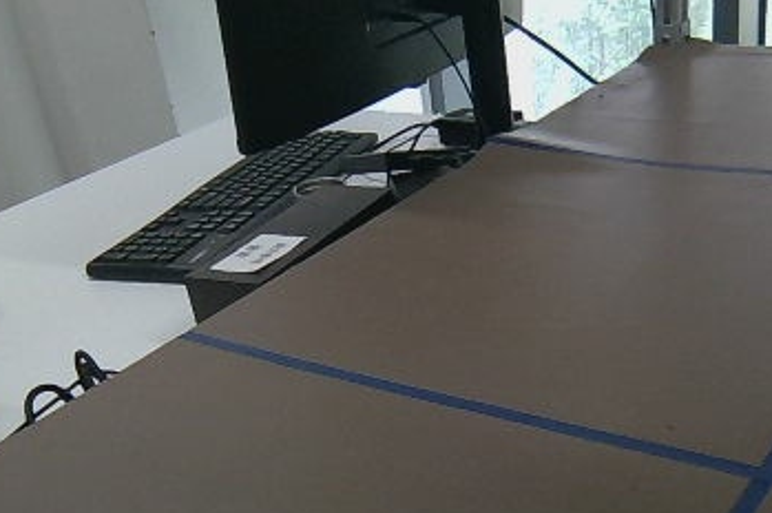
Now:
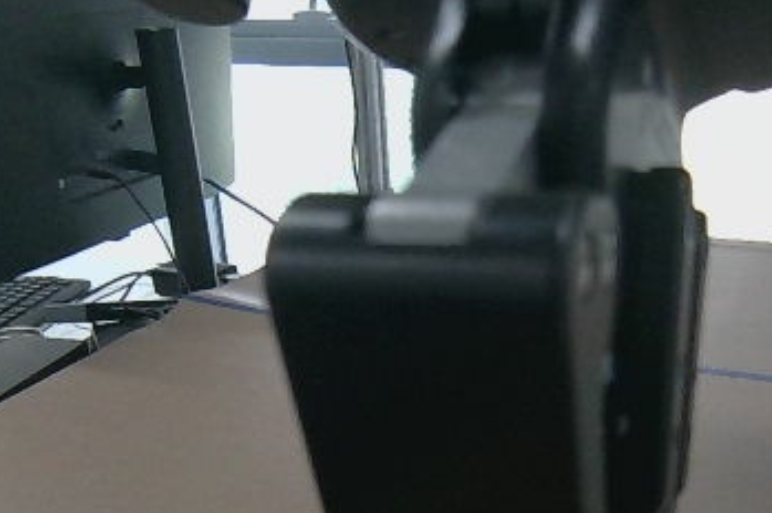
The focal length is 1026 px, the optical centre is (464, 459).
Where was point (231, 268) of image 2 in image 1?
[516, 114]
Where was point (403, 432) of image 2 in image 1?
moved
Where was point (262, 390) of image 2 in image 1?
[581, 230]
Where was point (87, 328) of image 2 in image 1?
[383, 178]
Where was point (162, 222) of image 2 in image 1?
[462, 64]
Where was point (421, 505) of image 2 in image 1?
moved
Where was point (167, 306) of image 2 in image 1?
[462, 153]
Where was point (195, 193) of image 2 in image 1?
[497, 32]
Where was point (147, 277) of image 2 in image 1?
[432, 128]
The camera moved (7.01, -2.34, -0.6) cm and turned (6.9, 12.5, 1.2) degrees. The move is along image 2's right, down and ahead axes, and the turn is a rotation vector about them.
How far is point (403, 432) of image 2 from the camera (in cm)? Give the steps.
Same point in image 1: it moved, so can't triangulate
Depth by eye ≈ 9.8 cm
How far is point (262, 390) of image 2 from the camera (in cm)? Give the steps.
Same point in image 1: (581, 230)
Lens distortion: small
Without the rotation = (581, 230) rotated by (-6.9, -12.5, -1.2) degrees = (352, 357)
Shift in x = 352 - 262 = 90 px
Pixels from centre = 352 - 464 = -112 px
Depth = (focal length · move right - pixels from centre · move ahead) / shift = (1026 · 7.01 - (-112) · (-0.6)) / 90 = (7192.26 - 67.2) / 90 = 7125.06 / 90 = 79.2 cm
